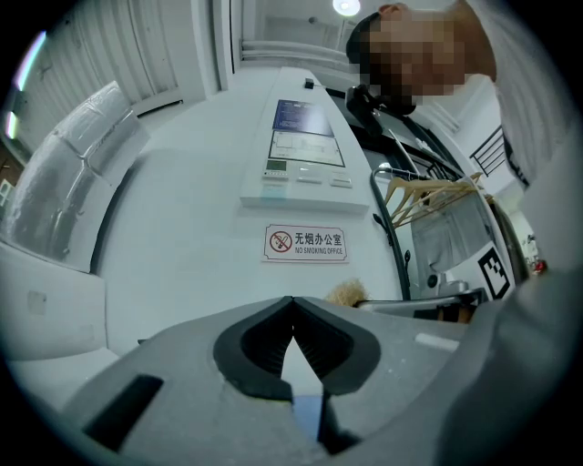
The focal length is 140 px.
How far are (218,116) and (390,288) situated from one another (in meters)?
1.219

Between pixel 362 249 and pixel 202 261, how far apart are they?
0.482 m

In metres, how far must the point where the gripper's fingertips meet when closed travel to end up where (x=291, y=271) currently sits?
0.263

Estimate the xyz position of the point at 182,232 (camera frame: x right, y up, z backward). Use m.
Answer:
(-0.341, -0.006, -0.364)

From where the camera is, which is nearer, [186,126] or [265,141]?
[265,141]

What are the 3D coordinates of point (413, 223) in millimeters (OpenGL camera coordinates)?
(710, 42, -652)

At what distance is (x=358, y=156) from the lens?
0.554 m

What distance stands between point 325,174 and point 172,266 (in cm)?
57.5

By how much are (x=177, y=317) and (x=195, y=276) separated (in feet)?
0.420

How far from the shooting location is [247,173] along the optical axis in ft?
1.391

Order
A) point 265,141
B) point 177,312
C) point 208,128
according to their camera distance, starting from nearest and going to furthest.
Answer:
point 177,312, point 265,141, point 208,128

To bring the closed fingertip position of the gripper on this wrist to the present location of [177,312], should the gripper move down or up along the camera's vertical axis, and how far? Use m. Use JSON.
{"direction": "down", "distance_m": 0.169}

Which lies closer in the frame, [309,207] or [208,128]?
[309,207]

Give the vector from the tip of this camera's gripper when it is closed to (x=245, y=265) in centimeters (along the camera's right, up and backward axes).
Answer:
(-13.4, -4.1, -24.7)

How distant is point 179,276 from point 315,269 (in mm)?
388

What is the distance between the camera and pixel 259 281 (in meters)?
0.345

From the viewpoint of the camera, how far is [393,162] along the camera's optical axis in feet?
4.408

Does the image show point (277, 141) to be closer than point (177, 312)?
No

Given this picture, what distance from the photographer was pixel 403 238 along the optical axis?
0.670m

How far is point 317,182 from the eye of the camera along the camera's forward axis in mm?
438

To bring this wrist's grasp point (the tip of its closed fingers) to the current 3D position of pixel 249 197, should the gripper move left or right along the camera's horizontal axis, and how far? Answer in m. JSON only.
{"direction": "left", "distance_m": 0.134}

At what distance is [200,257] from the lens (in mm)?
346

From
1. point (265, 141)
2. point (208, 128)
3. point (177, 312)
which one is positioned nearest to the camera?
point (177, 312)

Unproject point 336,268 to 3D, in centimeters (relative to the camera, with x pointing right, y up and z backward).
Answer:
(13.1, -11.0, -38.3)

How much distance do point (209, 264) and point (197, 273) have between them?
0.043m

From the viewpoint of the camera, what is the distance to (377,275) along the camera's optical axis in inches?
14.84

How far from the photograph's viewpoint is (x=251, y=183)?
409mm
